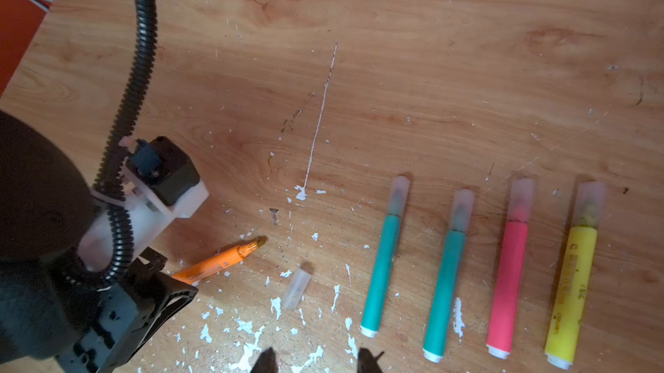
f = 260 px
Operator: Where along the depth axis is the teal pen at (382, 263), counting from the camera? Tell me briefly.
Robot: The teal pen at (382, 263) sits about 22.7 cm away.
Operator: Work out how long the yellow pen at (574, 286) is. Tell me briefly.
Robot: I'd say 13.6 cm.
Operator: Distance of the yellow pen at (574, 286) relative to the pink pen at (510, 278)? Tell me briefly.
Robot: About 4.0 cm.
